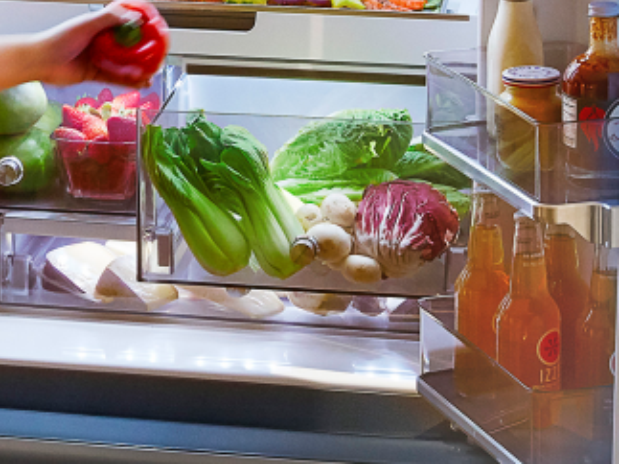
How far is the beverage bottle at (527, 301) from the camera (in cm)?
234.2
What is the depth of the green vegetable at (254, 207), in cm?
262.2
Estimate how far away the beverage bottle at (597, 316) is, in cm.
233.9
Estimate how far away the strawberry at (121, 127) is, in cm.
279.8
